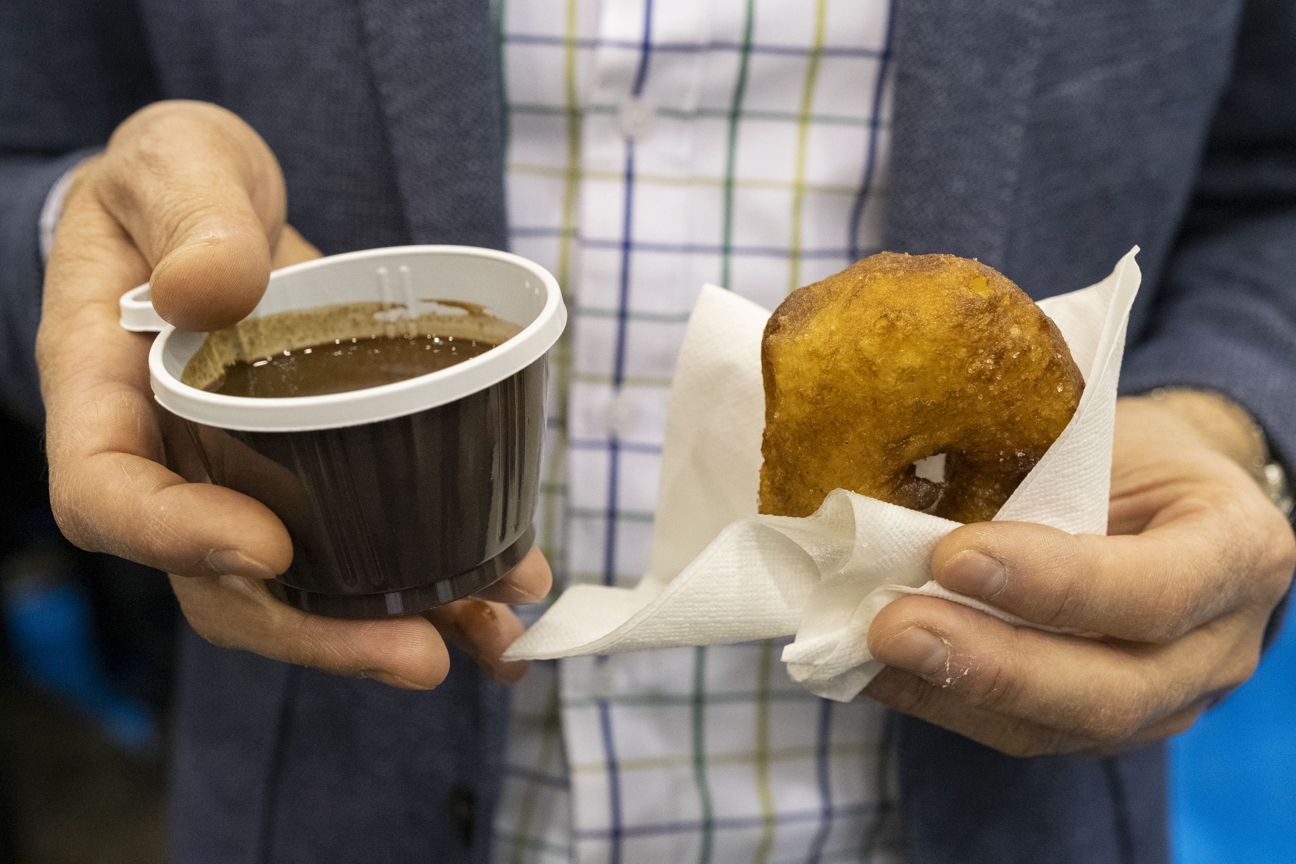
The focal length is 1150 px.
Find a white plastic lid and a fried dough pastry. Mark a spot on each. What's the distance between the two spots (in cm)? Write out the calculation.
White plastic lid: pixel (354, 285), depth ≈ 27.5 cm
Fried dough pastry: pixel (910, 388), depth ≈ 24.9 cm
Gap across the image ≈ 13.0 cm
Depth gap = 27.5 - 24.9 = 2.6 cm
Total distance = sqrt(gap across the image^2 + depth gap^2) = sqrt(13.0^2 + 2.6^2) = 13.3 cm
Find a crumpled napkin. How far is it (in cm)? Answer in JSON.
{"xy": [831, 543], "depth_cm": 26.0}
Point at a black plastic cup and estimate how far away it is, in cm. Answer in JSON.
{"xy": [386, 444], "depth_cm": 22.6}
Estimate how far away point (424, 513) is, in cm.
23.9
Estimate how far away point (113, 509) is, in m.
0.242
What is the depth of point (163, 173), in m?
0.281
